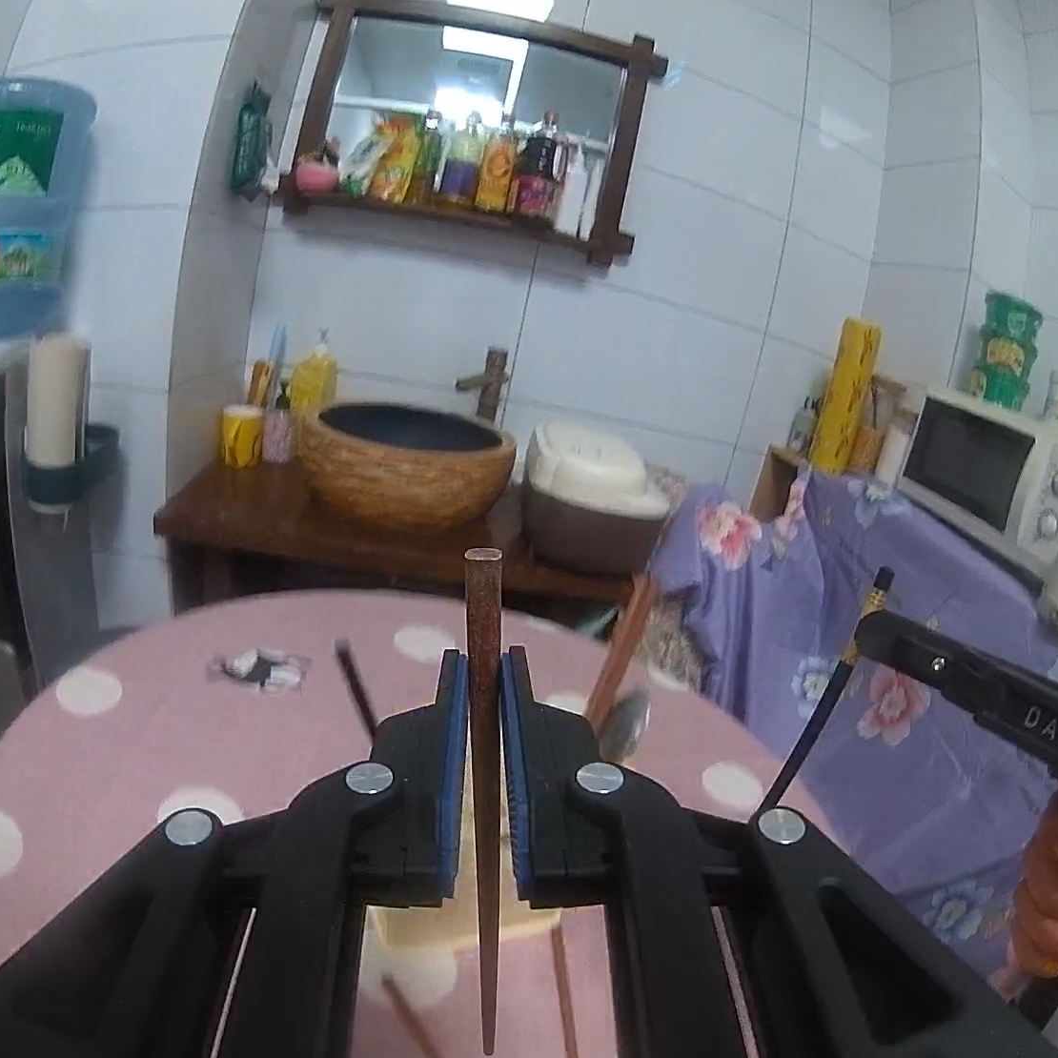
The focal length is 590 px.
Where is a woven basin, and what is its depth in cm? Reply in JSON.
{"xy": [406, 467], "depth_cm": 87.0}
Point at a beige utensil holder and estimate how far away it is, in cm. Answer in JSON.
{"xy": [425, 926], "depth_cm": 29.5}
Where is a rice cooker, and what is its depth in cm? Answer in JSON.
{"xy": [594, 497], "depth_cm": 85.4}
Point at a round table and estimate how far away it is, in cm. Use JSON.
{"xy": [122, 736], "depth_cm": 41.6}
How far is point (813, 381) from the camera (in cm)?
132.4
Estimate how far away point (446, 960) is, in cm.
30.7
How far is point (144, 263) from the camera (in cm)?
74.0
